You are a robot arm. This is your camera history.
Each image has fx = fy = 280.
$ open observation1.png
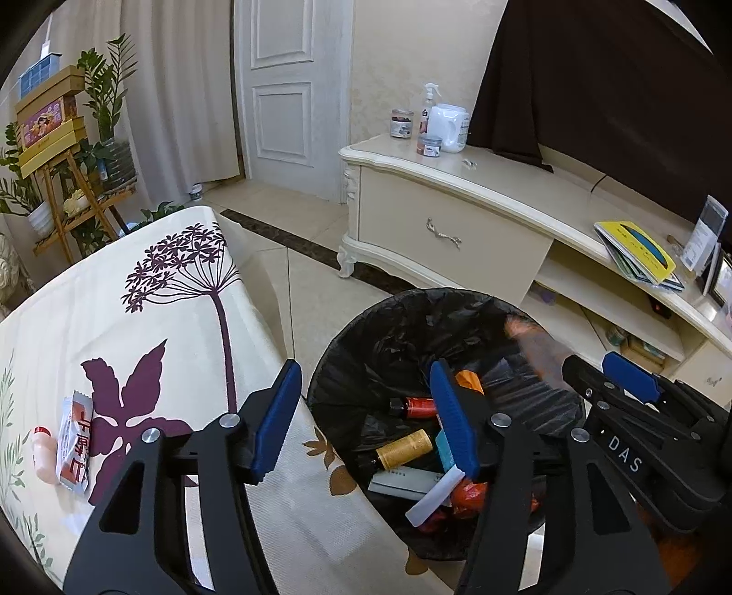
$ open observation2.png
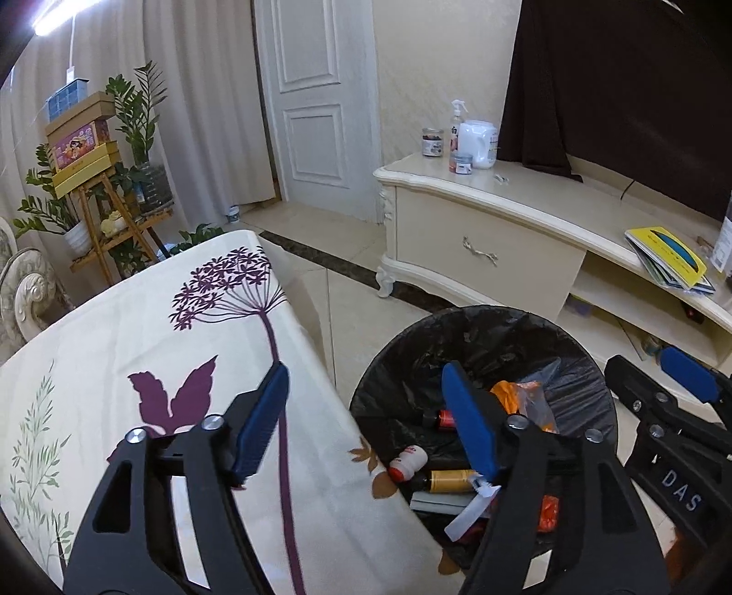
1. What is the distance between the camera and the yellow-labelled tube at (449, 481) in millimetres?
~220 millimeters
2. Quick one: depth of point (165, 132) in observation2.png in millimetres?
~1152 millimeters
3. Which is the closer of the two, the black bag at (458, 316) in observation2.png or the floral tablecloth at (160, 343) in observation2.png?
The floral tablecloth
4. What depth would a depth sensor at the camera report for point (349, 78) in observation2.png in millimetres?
~1176 millimeters
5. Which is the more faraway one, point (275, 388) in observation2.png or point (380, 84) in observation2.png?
Point (380, 84) in observation2.png
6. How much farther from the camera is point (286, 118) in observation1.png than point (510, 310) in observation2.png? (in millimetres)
1121 millimeters
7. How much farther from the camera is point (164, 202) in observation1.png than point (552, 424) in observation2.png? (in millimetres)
776 millimeters
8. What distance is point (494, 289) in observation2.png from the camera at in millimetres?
~820 millimeters
